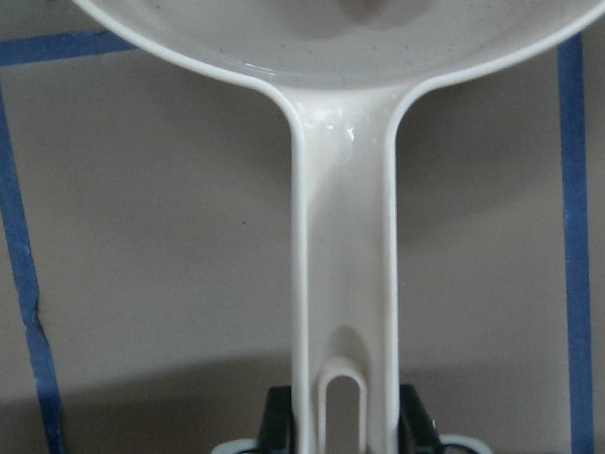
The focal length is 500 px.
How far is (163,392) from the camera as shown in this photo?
8.76 inches

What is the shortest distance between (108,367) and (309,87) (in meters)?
0.150

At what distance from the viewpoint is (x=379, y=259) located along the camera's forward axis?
15.7 centimetres

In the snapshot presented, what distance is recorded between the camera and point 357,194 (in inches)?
6.36

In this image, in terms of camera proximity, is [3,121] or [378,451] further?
[3,121]

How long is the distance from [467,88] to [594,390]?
0.144m

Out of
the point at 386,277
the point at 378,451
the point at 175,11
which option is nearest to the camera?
the point at 378,451

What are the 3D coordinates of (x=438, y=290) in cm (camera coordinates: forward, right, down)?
(21.5, 5.9, 2.8)

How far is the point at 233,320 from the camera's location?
218 mm

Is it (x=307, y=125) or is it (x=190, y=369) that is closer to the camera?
(x=307, y=125)

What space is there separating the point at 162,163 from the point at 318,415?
0.411 feet

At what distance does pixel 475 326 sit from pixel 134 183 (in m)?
0.160

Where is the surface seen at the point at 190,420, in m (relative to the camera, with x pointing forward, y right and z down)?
(0.224, -0.051, 0.088)

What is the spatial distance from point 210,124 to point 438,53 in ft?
0.320

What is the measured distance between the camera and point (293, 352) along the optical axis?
0.483ft

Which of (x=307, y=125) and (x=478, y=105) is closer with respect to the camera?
(x=307, y=125)

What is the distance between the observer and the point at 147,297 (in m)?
0.218

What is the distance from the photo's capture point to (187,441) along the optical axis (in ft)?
0.738

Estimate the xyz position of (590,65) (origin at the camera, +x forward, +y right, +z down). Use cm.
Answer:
(20.3, 11.7, -6.6)

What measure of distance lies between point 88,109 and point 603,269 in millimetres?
229

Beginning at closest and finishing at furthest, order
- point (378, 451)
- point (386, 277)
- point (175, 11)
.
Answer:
point (378, 451) → point (386, 277) → point (175, 11)

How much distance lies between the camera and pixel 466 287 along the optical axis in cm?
21.5

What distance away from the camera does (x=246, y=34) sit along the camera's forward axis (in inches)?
8.14
